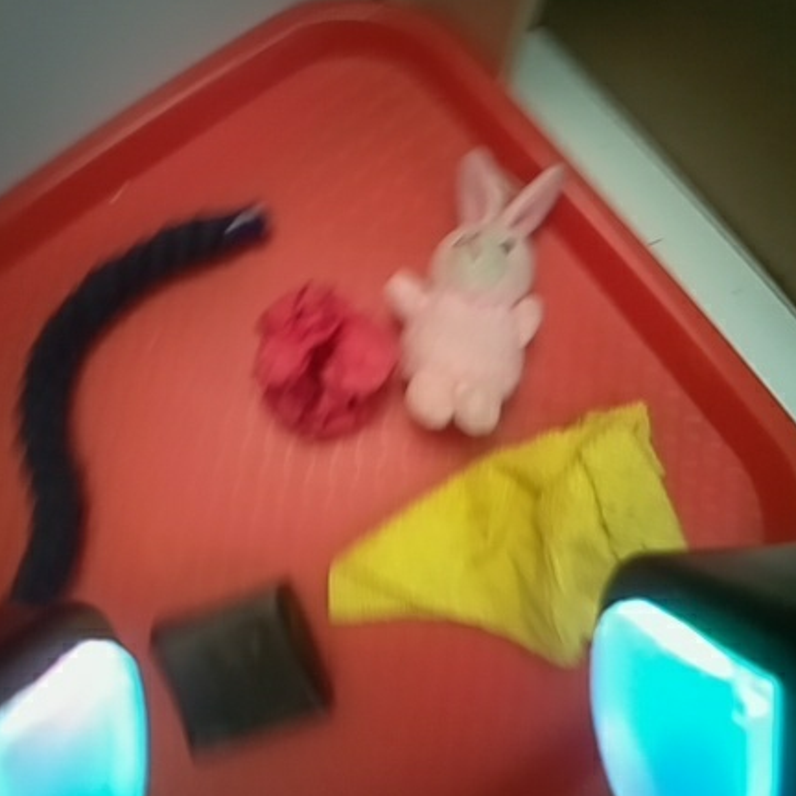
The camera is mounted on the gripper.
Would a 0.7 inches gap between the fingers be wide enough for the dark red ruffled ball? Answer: no
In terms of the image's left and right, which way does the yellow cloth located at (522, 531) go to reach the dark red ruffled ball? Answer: left
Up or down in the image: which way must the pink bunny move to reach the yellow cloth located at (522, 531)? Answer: down
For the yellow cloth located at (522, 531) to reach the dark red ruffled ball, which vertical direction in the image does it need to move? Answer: up
